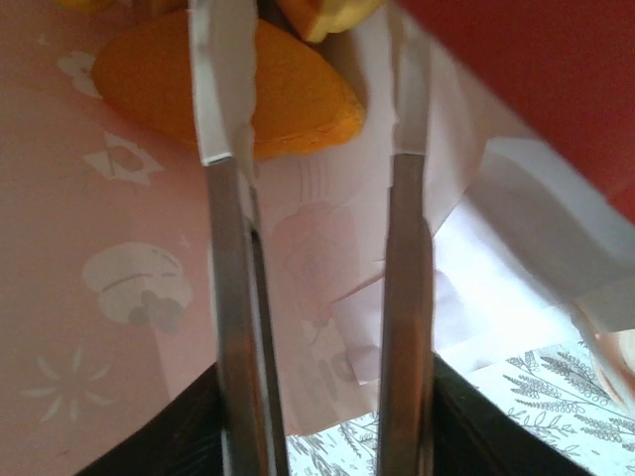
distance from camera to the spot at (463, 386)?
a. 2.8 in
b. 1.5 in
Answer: a.
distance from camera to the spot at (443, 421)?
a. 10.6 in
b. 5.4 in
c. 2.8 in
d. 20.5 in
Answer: c.
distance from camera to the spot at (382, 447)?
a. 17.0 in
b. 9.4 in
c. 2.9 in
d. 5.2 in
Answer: c.
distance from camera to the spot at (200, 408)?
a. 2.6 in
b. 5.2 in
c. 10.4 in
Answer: a.
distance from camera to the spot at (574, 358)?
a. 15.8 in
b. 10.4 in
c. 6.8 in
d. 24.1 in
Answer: c.
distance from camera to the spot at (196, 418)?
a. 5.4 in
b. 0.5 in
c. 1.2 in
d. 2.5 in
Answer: d.
